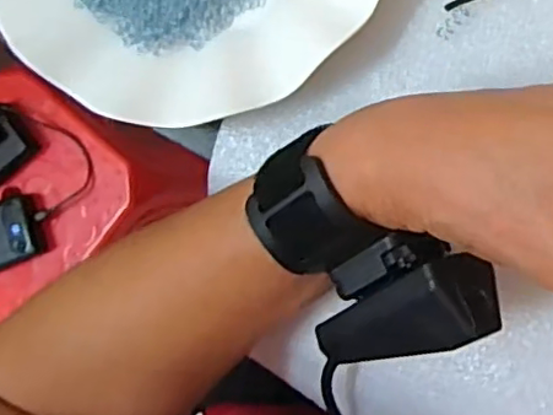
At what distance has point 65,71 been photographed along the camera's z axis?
31.3cm

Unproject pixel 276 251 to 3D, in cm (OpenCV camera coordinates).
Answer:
(0.1, 1.4, 25.3)

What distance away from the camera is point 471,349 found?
0.29 meters

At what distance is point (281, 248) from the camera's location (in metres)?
0.25

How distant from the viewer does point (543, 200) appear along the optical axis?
0.20m

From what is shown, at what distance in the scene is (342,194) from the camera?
23.3 centimetres

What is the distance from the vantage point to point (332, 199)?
0.772 feet

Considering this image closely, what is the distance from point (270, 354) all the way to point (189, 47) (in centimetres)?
15.9

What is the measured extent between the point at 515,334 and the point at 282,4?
166 millimetres

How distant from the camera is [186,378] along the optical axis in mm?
312

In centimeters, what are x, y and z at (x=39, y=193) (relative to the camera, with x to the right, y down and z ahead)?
(-26.9, -2.1, 87.6)

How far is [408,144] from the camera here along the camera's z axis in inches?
8.53

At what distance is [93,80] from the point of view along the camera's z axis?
308 millimetres

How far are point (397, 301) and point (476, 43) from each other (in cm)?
11.2

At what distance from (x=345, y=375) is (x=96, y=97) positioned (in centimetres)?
16.6

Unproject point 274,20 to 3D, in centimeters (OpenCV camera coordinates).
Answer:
(-0.1, -7.9, 29.6)
